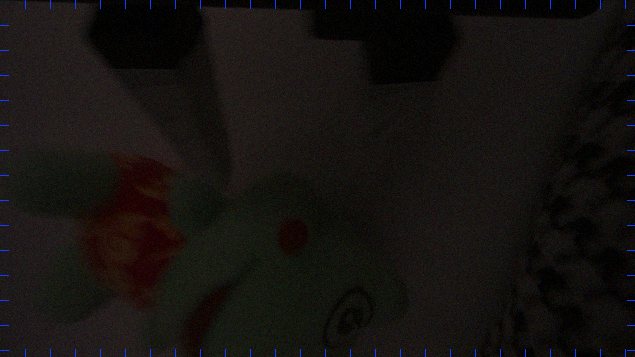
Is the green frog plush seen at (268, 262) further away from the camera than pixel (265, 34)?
No

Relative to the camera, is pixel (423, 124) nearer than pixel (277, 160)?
Yes

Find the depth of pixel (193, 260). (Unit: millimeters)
141 mm

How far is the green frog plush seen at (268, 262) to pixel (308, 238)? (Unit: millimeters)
20 mm

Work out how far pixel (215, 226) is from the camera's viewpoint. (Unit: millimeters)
145 mm

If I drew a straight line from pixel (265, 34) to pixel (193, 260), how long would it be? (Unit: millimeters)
113 mm

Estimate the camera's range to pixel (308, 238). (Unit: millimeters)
141 mm

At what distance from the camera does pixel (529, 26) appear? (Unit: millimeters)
138 mm

